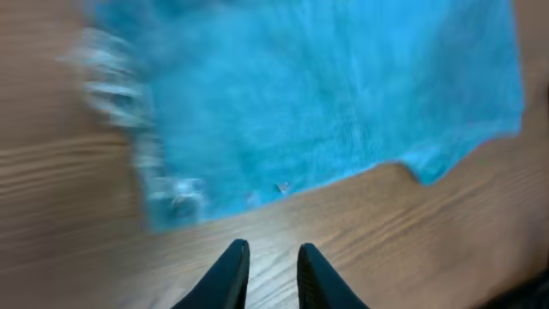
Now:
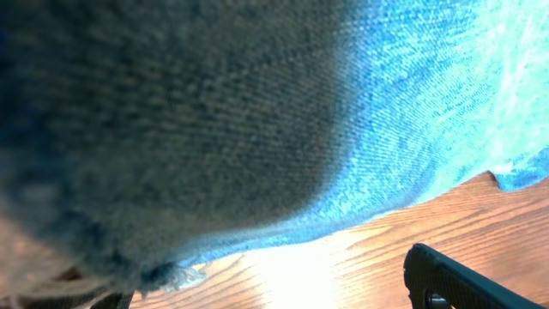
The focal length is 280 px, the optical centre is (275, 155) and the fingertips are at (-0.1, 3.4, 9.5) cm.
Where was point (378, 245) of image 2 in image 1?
[334, 249]
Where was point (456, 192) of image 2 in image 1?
[386, 194]
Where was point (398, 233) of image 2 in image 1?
[349, 237]
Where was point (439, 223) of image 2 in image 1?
[380, 223]
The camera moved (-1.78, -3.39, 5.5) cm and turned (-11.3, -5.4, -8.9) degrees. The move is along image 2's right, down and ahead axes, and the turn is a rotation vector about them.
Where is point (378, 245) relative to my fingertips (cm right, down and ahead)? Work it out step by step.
Match in image 1: (334, 249)
Lens distortion: small
Corrected for the turn = (334, 249) rotated by (11.3, 5.4, 8.9) degrees = (348, 202)
Parallax in y = 202 − 245 = -43 px
Pixels from centre = 202 − 155 = 47 px
Depth = (focal length × move down − pixels from centre × move ahead) ÷ parallax = (280 × (-3.39) − 47 × 5.5) ÷ (-43) = (-949.2 − 258.5) ÷ (-43) = -1207.7 ÷ (-43) = 28.1 cm
Right of the camera = (x − centre x) × depth ÷ focal length = (378 − 275) × 28.1 ÷ 280 = 10.3 cm
Down from the camera = (y − centre y) × depth ÷ focal length = (245 − 155) × 28.1 ÷ 280 = 9.0 cm
Offset = (right, down, depth) − fingertips = (10.3, 9.0, 28.1) − (-0.1, 3.4, 9.5) = (10.4, 5.6, 18.6) cm
Between the fingers? no
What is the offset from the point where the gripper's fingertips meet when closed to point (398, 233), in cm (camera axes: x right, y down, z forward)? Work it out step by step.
Match in image 1: (349, 237)
Lens distortion: small
Corrected for the turn = (349, 237) rotated by (11.3, 5.4, 8.9) degrees = (365, 193)
Parallax in y = 193 − 233 = -40 px
Pixels from centre = 193 − 155 = 38 px
Depth = (focal length × move down − pixels from centre × move ahead) ÷ parallax = (280 × (-3.39) − 38 × 5.5) ÷ (-40) = (-949.2 − 209) ÷ (-40) = -1158.2 ÷ (-40) = 29.0 cm
Right of the camera = (x − centre x) × depth ÷ focal length = (398 − 275) × 29.0 ÷ 280 = 12.7 cm
Down from the camera = (y − centre y) × depth ÷ focal length = (233 − 155) × 29.0 ÷ 280 = 8.1 cm
Offset = (right, down, depth) − fingertips = (12.7, 8.1, 29.0) − (-0.1, 3.4, 9.5) = (12.8, 4.7, 19.5) cm
Between the fingers? no
